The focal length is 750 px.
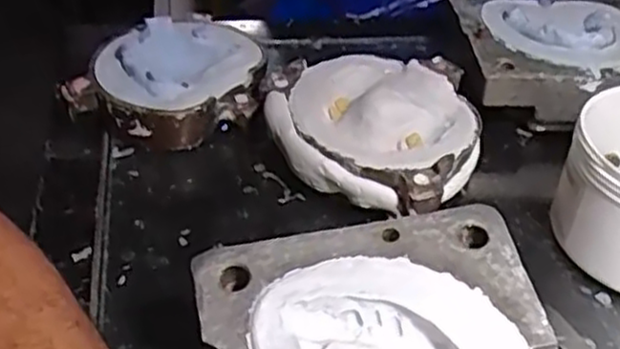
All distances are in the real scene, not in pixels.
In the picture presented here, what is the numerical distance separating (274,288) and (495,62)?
213 mm

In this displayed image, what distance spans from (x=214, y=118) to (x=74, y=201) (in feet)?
0.28

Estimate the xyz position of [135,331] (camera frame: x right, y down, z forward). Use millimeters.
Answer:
(-74, 66, 314)

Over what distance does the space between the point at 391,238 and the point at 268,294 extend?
0.165 ft

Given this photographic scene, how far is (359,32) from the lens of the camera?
505 mm

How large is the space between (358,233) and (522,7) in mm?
249

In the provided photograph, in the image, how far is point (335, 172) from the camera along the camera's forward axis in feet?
1.17

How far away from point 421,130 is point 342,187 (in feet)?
0.18

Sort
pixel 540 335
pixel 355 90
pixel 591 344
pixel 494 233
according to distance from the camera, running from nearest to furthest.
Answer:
pixel 540 335
pixel 494 233
pixel 591 344
pixel 355 90

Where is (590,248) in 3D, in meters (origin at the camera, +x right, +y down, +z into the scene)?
(0.126, 0.033, 0.336)

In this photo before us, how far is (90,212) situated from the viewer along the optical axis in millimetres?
360

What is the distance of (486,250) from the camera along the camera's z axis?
0.27 m

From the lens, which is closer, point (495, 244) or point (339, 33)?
point (495, 244)

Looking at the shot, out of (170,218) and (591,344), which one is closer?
(591,344)

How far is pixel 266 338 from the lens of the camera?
0.800ft

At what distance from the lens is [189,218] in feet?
1.18

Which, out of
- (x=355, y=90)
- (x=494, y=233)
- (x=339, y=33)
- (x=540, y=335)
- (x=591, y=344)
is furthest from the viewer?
(x=339, y=33)

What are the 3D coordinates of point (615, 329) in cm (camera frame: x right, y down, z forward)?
(13.2, 6.7, 32.2)

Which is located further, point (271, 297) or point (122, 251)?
point (122, 251)

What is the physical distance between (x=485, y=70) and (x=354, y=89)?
0.232 ft

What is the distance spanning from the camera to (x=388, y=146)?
0.37 m

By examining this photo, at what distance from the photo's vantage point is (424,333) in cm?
25.4

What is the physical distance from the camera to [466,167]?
37.7cm
